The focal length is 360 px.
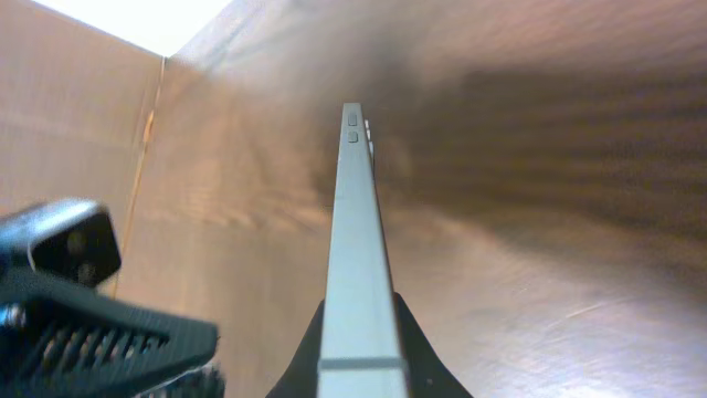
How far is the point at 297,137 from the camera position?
33.4 cm

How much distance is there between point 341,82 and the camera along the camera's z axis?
0.301m

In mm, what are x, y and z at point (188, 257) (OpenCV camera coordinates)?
(-213, 78, 469)

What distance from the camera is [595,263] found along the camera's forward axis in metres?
0.149

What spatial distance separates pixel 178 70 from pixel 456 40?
0.623 metres

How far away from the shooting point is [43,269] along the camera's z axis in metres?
0.155

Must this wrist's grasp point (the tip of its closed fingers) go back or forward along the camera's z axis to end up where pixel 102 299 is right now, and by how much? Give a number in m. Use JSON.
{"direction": "forward", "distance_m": 0.020}

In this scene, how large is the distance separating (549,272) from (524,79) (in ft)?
0.326

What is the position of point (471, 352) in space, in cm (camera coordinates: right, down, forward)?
(6.1, 7.8, 18.0)

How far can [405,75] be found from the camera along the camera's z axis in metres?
0.248

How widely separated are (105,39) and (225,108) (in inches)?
17.21

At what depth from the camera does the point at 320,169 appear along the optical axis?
0.299 m

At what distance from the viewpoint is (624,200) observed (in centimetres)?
14.6

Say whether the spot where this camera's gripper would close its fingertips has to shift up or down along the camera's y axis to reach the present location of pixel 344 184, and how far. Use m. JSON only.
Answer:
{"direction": "up", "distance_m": 0.039}

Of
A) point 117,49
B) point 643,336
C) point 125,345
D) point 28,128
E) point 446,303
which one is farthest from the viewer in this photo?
point 117,49

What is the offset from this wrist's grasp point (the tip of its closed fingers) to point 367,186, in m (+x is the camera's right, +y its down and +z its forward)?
(0.005, -0.038, 0.011)

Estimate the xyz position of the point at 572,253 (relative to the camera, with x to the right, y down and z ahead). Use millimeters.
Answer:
(97, 25, 156)

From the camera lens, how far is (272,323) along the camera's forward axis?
12.08 inches

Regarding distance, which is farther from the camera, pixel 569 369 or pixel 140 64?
pixel 140 64

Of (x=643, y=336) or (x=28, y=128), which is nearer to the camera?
(x=643, y=336)

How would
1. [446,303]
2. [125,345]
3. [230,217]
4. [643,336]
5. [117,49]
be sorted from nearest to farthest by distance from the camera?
[125,345], [643,336], [446,303], [230,217], [117,49]

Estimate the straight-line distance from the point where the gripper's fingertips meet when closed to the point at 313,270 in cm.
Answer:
19.0

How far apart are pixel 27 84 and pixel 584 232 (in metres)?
0.842

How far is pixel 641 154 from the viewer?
145 mm

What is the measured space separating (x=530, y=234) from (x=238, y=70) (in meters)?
0.422

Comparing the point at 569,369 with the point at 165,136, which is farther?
the point at 165,136

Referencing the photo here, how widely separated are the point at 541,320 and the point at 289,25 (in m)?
0.365
